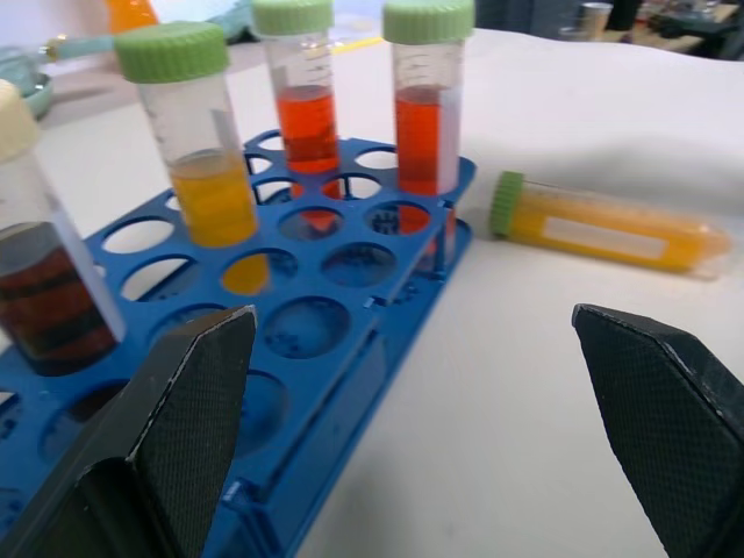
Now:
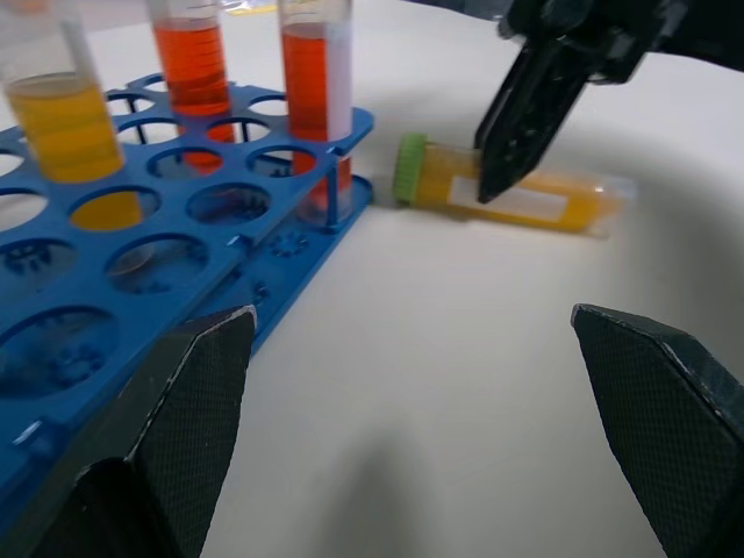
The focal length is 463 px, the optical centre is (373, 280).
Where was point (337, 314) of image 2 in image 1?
[452, 361]
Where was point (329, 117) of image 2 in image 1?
[439, 174]
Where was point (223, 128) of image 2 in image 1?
[333, 182]
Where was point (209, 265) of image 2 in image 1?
[352, 328]
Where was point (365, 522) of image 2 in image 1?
out of view
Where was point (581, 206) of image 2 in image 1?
[684, 247]
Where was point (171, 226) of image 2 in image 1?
[311, 288]
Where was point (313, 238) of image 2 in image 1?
[421, 285]
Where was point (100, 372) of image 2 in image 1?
[281, 435]
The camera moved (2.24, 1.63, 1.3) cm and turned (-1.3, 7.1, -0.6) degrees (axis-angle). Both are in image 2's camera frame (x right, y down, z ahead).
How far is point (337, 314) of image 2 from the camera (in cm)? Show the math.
Same point in image 1: (452, 361)
Lens distortion: small
With the camera's turn undone = (452, 361) rotated by (1.3, -7.1, 0.6) degrees = (393, 350)
Parallax in x = 393 - 337 = 56 px
Pixels from centre = 393 - 373 = 20 px
Depth = (focal length * move right - pixels from centre * move ahead) / parallax = (463 * 2.24 - 20 * 1.3) / 56 = (1037.12 - 26) / 56 = 1011.12 / 56 = 18.1 cm
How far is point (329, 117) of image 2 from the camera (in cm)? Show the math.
Same point in image 1: (439, 174)
Lens distortion: small
With the camera's turn undone = (439, 174) rotated by (1.3, -7.1, 0.6) degrees = (383, 164)
Parallax in x = 383 - 329 = 54 px
Pixels from centre = 383 - 373 = 10 px
Depth = (focal length * move right - pixels from centre * move ahead) / parallax = (463 * 2.24 - 10 * 1.3) / 54 = (1037.12 - 13) / 54 = 1024.12 / 54 = 19.0 cm
